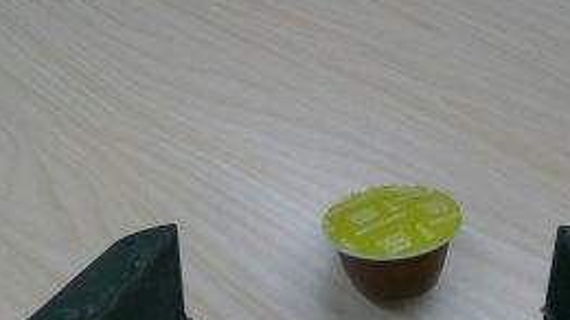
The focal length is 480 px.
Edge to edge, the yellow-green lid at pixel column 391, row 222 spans 51 millimetres.
